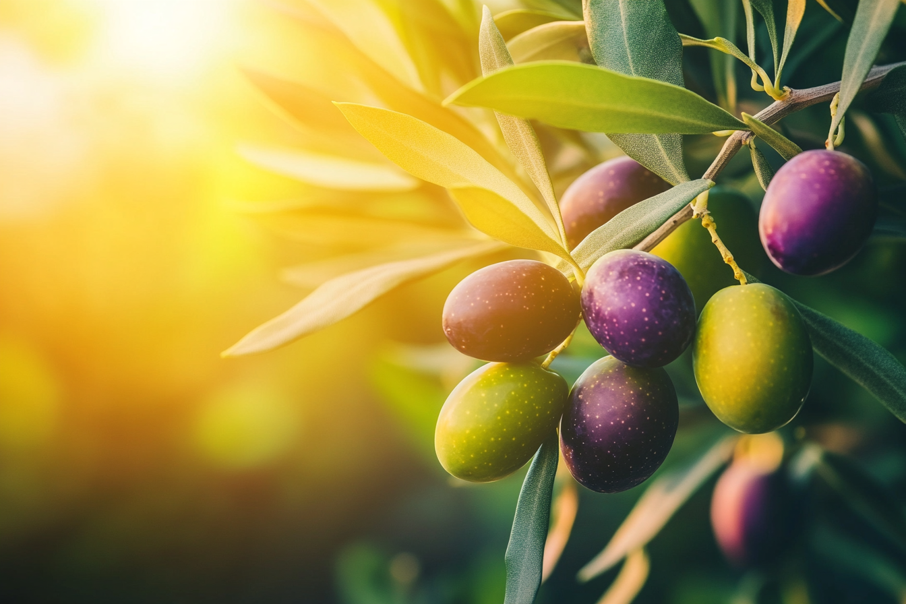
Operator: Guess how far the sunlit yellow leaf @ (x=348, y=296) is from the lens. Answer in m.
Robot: 0.138 meters from the camera.
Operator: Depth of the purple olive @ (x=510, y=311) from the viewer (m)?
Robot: The camera is 0.108 meters from the purple olive @ (x=510, y=311).
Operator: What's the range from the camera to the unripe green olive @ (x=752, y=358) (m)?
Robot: Roughly 0.106 meters from the viewpoint.
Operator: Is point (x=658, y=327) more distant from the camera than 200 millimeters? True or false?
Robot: false
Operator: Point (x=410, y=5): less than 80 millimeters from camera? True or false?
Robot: false
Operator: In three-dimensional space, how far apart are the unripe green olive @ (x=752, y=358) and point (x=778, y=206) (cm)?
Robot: The distance is about 2.4 centimeters.
